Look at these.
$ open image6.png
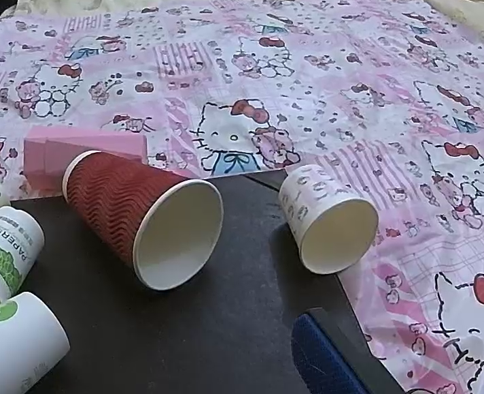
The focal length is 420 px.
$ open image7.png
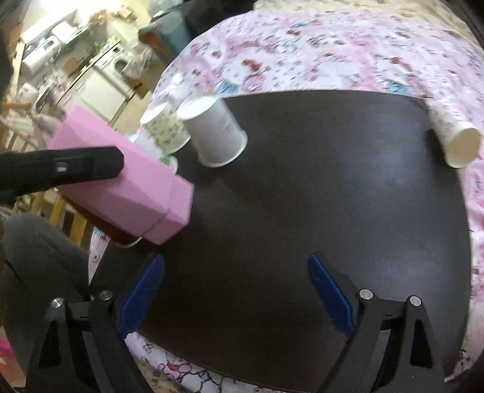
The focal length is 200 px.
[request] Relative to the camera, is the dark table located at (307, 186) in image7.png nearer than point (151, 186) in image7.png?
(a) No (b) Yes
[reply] a
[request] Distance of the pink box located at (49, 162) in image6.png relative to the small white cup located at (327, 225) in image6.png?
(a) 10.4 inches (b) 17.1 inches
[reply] a
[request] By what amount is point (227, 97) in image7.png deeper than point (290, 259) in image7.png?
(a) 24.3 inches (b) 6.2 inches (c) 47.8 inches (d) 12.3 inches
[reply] b
